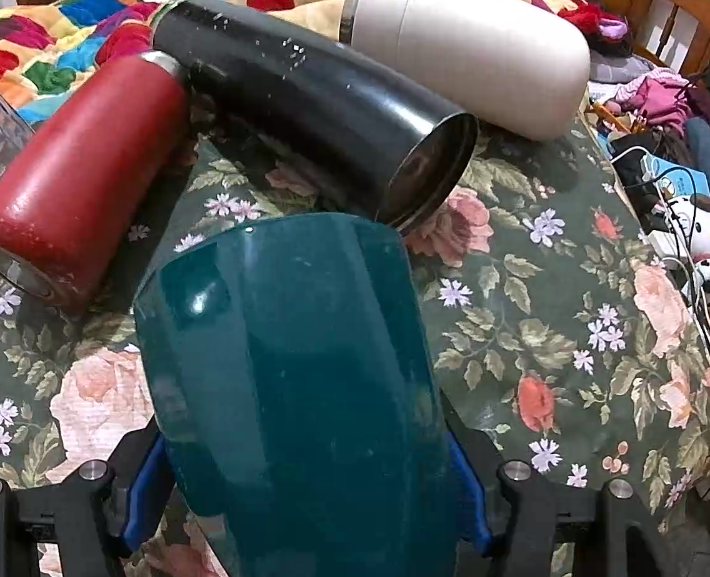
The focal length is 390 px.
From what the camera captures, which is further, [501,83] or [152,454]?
[501,83]

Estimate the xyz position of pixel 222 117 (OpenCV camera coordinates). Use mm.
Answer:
(-69, -94, 185)

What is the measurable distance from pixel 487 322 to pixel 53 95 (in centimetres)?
61.0

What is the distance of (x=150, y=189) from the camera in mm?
161

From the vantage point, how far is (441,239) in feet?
0.539

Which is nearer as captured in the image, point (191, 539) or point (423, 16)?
point (191, 539)

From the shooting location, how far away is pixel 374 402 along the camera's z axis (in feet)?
0.218

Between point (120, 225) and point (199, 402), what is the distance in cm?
9.7

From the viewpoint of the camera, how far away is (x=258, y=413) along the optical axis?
61 millimetres

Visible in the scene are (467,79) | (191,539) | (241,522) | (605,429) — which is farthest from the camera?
(467,79)

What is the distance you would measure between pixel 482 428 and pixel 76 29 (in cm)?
90.3

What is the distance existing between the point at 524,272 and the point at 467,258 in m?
0.028

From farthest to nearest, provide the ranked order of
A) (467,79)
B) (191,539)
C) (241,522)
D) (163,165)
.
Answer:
(467,79), (163,165), (191,539), (241,522)

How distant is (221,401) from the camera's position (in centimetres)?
6.3

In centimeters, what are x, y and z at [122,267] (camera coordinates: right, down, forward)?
(-9.6, -0.9, 14.0)

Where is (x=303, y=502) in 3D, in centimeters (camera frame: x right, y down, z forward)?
(-0.8, 3.8, 6.0)

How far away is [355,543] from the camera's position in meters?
0.060

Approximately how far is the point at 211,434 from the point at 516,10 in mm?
227

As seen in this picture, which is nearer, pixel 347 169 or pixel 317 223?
pixel 317 223

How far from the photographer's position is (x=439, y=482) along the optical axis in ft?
0.240

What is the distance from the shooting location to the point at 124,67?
125mm

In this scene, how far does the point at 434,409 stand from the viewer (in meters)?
0.077

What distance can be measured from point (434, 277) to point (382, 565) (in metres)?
0.111
